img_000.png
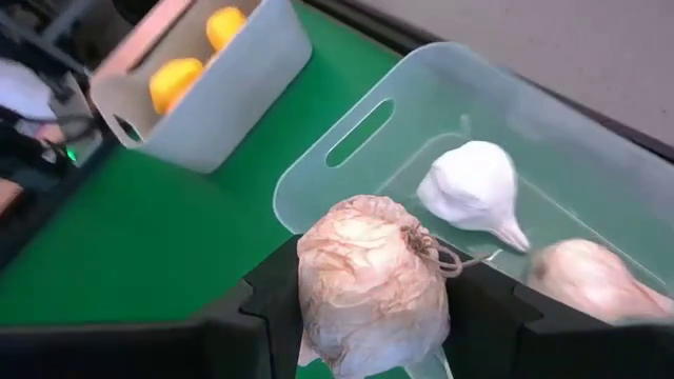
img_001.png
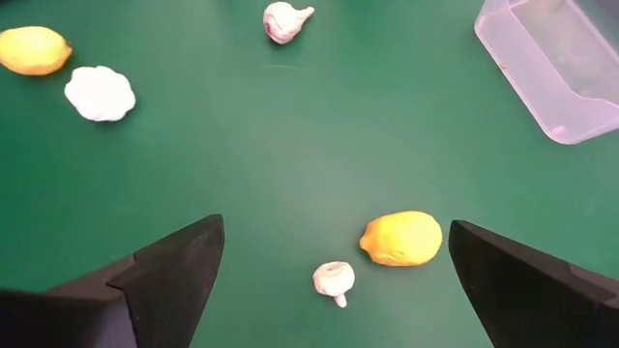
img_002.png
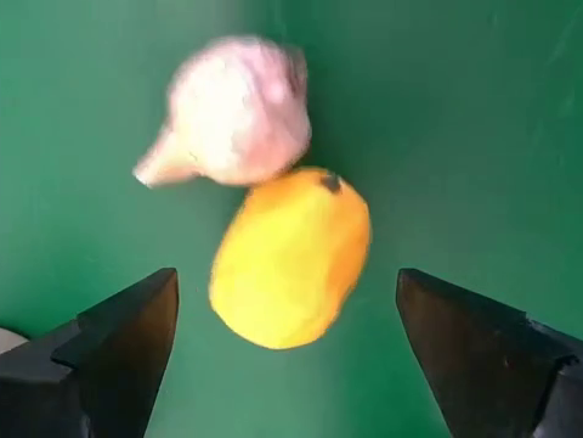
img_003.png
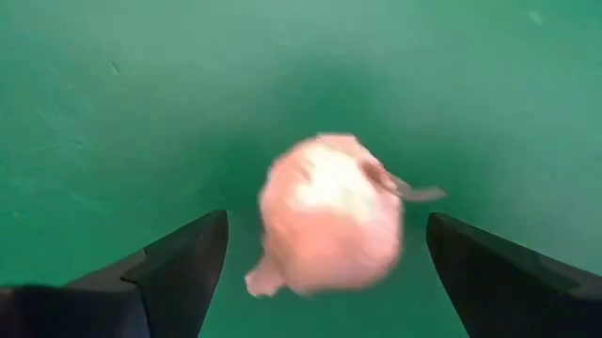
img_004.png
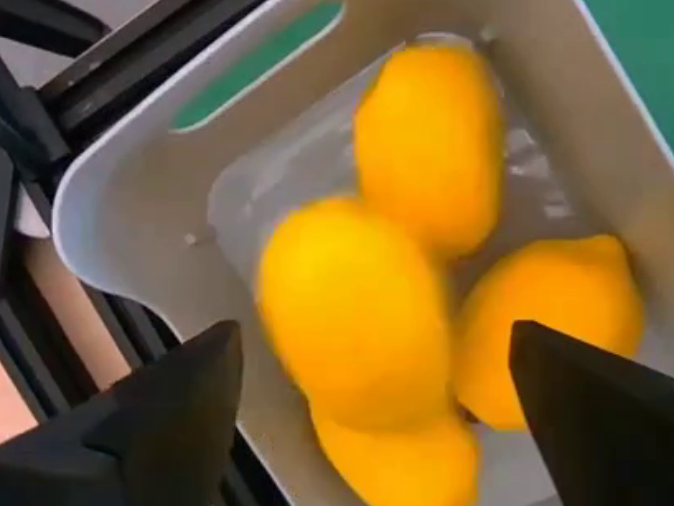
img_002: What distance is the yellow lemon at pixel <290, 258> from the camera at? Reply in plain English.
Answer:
The z-distance from the camera to the yellow lemon at pixel <290, 258> is 11.6 cm.
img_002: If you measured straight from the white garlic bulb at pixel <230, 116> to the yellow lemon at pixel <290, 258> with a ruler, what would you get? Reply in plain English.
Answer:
The direct distance between the white garlic bulb at pixel <230, 116> and the yellow lemon at pixel <290, 258> works out to 4.4 cm.
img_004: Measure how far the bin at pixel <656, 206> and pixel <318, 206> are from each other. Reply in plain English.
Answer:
The actual distance between the bin at pixel <656, 206> and pixel <318, 206> is close to 8.8 cm.
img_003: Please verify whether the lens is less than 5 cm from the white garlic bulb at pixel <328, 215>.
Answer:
nope
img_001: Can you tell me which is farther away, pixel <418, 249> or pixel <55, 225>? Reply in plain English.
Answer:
Measured from the camera, the farther of pixel <418, 249> and pixel <55, 225> is pixel <55, 225>.
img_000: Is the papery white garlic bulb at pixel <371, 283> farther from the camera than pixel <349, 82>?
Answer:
nope
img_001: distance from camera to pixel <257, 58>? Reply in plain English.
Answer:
In camera coordinates, pixel <257, 58> has a depth of 36.6 cm.
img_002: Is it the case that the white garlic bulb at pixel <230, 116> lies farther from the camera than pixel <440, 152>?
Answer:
nope
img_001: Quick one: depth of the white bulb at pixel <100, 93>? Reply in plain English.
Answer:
Seen from the camera, the white bulb at pixel <100, 93> lies at a depth of 31.4 cm.
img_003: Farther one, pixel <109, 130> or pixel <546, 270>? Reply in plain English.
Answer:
Out of pixel <109, 130> and pixel <546, 270>, the one further from the camera is pixel <109, 130>.
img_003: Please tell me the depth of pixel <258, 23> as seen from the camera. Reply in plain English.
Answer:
Pixel <258, 23> has a depth from the camera of 10.7 cm.
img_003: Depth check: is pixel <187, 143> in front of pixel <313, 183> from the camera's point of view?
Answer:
nope
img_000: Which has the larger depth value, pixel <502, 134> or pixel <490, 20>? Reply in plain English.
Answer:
Given pixel <502, 134> and pixel <490, 20>, the farther one from the lens is pixel <490, 20>.
